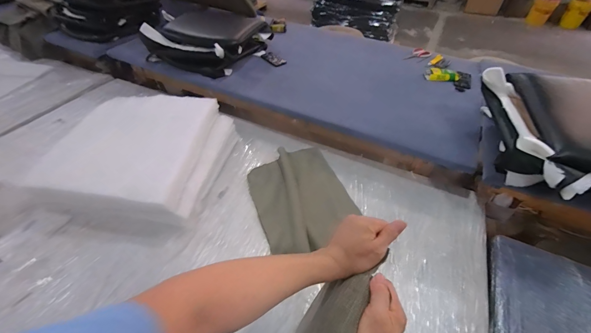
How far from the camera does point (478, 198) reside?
1.06 m

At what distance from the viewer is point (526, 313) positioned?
29.64 inches

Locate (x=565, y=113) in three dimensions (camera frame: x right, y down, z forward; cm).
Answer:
(102.1, -20.2, 103.6)

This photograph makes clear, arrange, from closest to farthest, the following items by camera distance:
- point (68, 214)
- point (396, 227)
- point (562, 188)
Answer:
1. point (396, 227)
2. point (562, 188)
3. point (68, 214)

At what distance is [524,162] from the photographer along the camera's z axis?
2.510 feet

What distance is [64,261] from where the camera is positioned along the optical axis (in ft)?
2.80

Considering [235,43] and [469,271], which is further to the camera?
[235,43]

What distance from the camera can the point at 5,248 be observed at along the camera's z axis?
867mm

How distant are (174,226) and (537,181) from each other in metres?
1.17

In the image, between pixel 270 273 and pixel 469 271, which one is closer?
pixel 270 273

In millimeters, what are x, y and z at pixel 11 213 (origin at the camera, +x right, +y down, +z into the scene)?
(-978, 162, 946)

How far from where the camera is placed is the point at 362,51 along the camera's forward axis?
170.3 centimetres

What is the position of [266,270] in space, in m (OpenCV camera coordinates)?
(-0.042, 0.147, 0.387)

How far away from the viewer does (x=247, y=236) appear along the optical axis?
3.045 feet

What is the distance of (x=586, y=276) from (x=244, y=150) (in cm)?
126.1

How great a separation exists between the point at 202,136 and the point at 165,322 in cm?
85.0

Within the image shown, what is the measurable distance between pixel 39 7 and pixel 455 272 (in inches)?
100.40

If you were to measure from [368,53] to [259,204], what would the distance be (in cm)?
121.1

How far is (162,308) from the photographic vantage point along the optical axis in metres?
0.32

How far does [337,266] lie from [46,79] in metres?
2.02

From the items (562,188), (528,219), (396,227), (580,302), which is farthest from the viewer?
(528,219)

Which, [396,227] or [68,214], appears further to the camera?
[68,214]

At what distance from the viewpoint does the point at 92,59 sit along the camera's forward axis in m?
1.68
